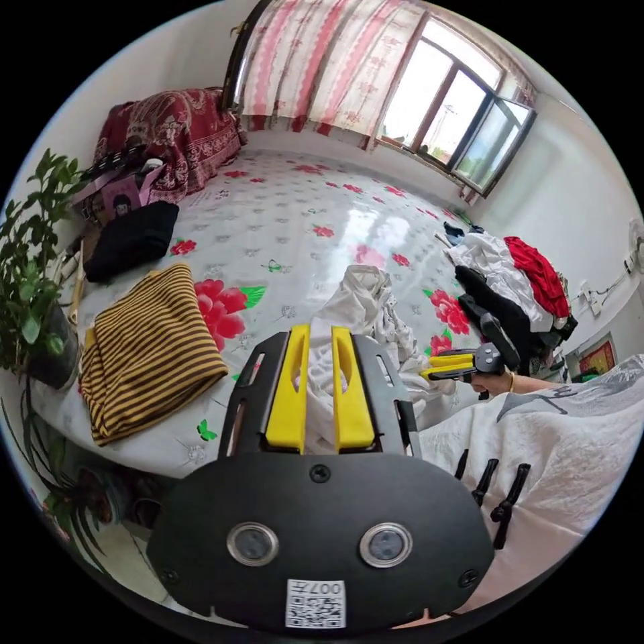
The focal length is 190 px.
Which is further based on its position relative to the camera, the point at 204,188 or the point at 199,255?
the point at 204,188

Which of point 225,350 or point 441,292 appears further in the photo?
point 441,292

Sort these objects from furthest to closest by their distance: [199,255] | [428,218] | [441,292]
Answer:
[428,218] → [441,292] → [199,255]

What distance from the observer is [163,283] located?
29.5 cm

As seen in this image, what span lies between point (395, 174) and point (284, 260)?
1.666 m

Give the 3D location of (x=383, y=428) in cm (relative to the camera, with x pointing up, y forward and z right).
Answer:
(-3.8, 6.3, 2.3)

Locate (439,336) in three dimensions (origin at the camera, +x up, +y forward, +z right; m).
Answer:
(-0.025, 0.465, 0.321)

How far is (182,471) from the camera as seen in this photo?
19.0cm

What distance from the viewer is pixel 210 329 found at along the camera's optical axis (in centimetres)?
32.4

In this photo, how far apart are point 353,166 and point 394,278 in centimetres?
140.5

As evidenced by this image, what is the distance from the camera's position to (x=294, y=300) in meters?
0.406

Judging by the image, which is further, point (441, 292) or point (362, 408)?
point (441, 292)

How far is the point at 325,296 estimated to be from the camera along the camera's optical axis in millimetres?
435

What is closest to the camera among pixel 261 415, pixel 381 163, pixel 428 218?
pixel 261 415

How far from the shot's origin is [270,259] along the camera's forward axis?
0.457 m

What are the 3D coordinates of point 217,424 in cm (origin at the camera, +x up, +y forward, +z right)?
(-15.1, 24.3, -16.3)

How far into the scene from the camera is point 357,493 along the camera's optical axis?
0.133 feet

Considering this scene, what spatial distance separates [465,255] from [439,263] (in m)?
0.221

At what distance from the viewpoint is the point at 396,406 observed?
0.239 feet

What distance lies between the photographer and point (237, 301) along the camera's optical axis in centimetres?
36.9

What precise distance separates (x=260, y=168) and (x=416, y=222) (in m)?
0.996

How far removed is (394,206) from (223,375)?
1228 millimetres

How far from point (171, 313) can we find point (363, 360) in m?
0.336
